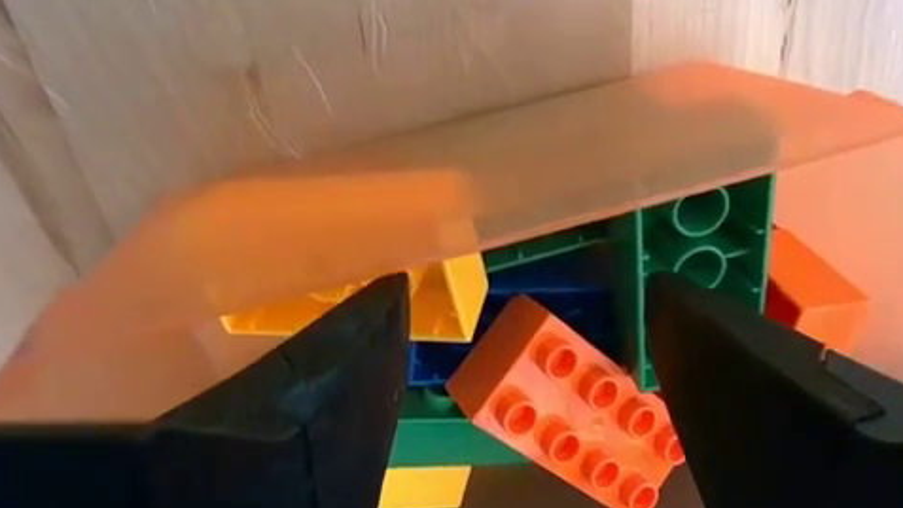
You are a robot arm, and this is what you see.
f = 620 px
Input: Which gripper-frame move puts the fingers right at the orange brick near (x=568, y=404)? Report lengths in inches. Reply in plain English.
Output: Travel 0.5 inches right, 1.7 inches down and 1.2 inches forward.
Input: How far past the fingertips, in the pointing direction, is the orange bin near (x=434, y=188)? Report lengths in inches. Reply in plain English.
Output: 0.7 inches ahead.
Input: sideways move needed to align with the orange bin near (x=434, y=188)? Report lengths in inches. Reply in plain English.
Output: 0.7 inches left or so.
Input: Where is the orange bin near (x=434, y=188) vertically relative to where my hand is pointing, in the wrist camera image? Report lengths in inches. Reply in plain English.
Output: That's 0.7 inches up, gripper frame.
